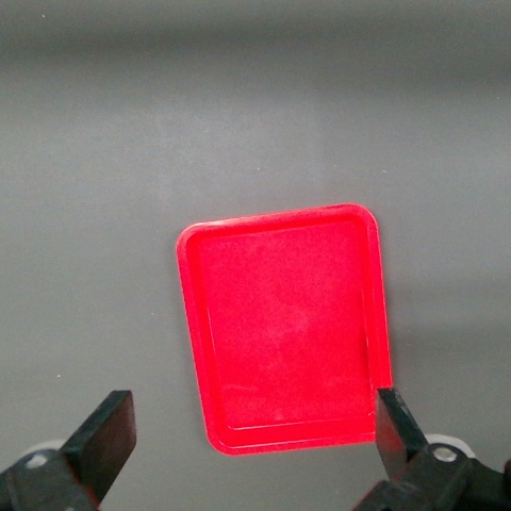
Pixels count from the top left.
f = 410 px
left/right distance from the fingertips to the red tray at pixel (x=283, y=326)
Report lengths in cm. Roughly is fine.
1 cm right

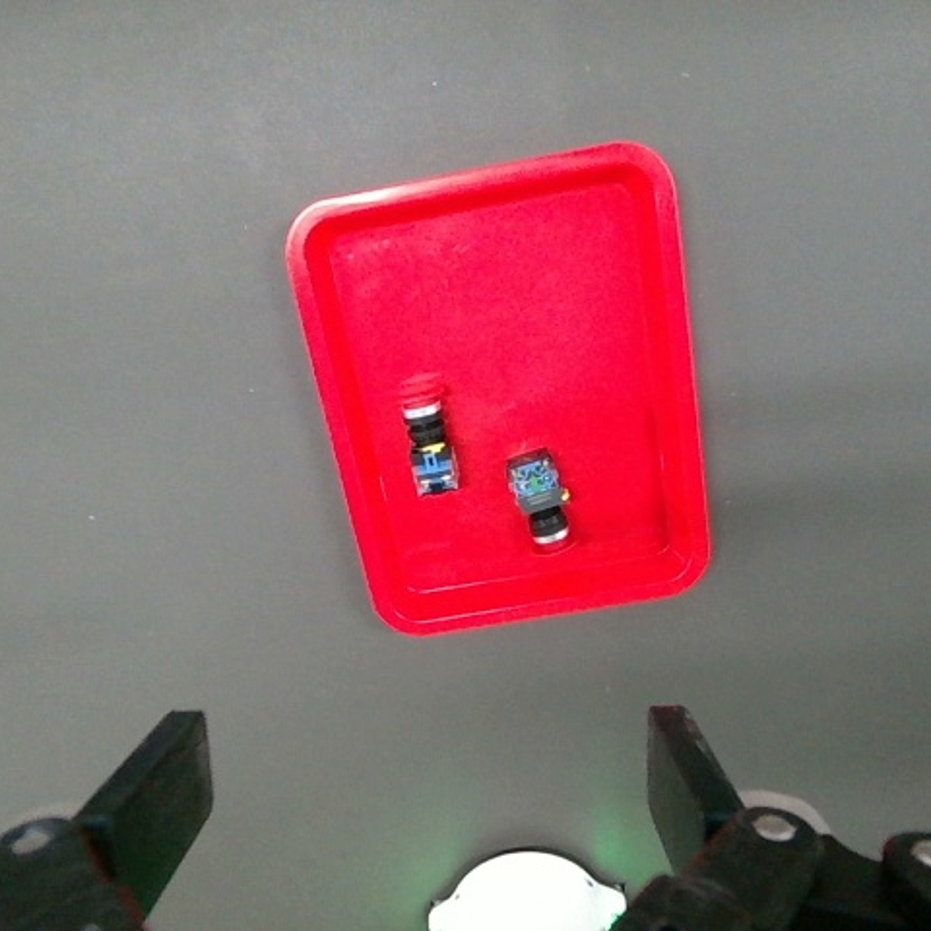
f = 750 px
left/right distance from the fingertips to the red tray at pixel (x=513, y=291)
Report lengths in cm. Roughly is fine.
3 cm right

